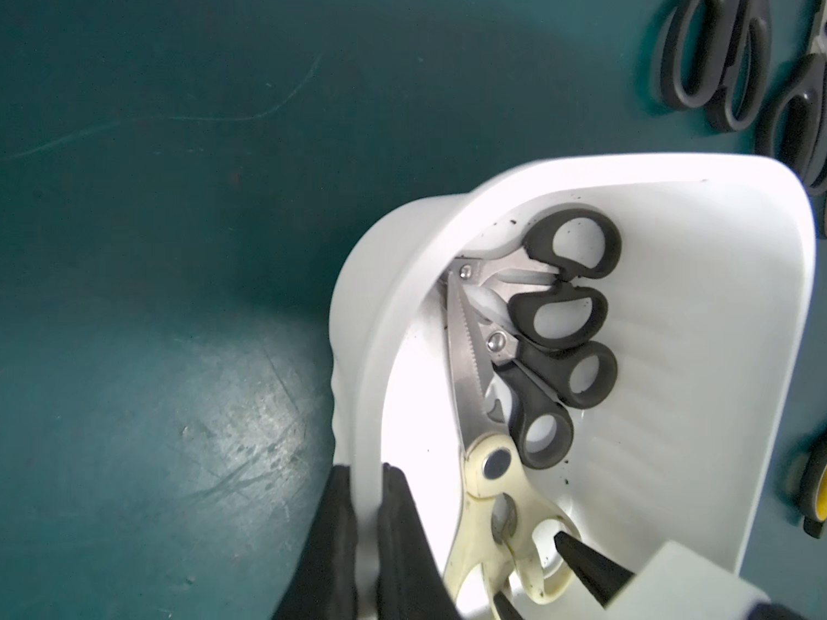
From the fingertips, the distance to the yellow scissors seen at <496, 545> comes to 12.5 cm.
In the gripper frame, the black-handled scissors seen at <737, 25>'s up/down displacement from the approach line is 11.3 cm up.
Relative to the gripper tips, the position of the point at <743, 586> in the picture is lower.
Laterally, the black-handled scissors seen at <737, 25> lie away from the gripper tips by 18.9 cm right.
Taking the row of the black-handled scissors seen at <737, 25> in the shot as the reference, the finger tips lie below it.
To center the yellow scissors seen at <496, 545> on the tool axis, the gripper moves 6.2 cm right and 10.0 cm down.
